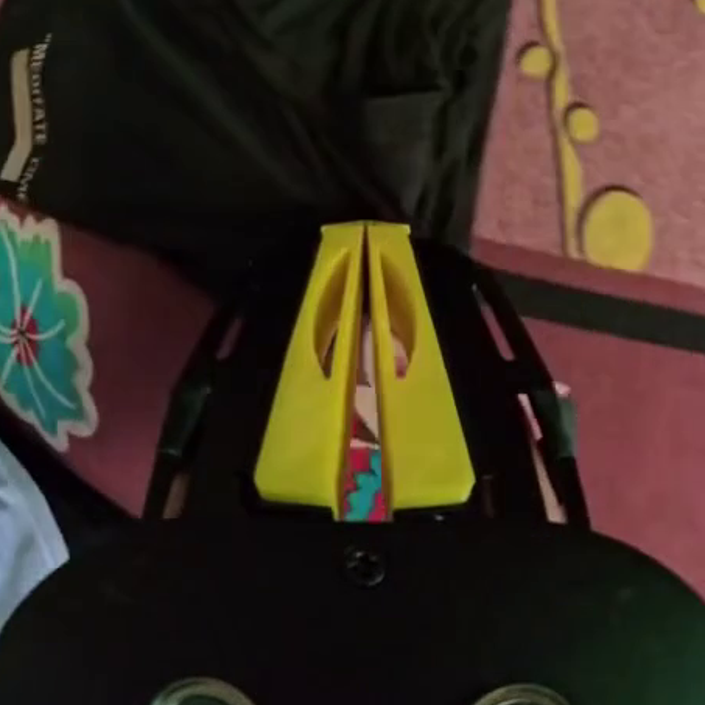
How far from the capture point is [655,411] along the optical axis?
0.21m

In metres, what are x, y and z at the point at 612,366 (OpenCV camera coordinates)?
(0.136, 0.014, 0.208)

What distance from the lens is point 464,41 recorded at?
0.614 feet

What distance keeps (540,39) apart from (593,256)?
0.408ft

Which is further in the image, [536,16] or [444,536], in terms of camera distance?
[536,16]

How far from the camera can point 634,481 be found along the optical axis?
21.6 cm

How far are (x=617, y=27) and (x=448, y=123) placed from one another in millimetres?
120

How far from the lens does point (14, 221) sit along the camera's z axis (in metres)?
0.32

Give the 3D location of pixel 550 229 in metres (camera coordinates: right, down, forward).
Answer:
(0.103, -0.059, 0.204)

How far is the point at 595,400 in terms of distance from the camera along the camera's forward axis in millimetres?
214

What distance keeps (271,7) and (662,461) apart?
0.36 meters

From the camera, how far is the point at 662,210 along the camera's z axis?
18.5 centimetres

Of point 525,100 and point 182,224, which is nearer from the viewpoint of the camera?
point 525,100

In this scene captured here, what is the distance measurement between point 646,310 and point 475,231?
0.335 ft

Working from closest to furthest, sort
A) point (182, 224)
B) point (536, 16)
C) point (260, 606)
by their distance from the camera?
point (260, 606) < point (536, 16) < point (182, 224)

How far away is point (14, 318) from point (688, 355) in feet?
1.67

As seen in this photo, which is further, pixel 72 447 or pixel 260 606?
pixel 72 447

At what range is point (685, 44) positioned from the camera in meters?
0.16

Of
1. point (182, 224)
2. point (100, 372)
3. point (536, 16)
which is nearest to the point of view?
point (536, 16)

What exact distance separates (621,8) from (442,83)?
12.3 centimetres

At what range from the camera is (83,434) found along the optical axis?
13.10 inches

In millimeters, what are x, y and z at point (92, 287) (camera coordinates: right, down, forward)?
(-199, -40, 298)

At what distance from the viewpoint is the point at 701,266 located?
7.25 inches
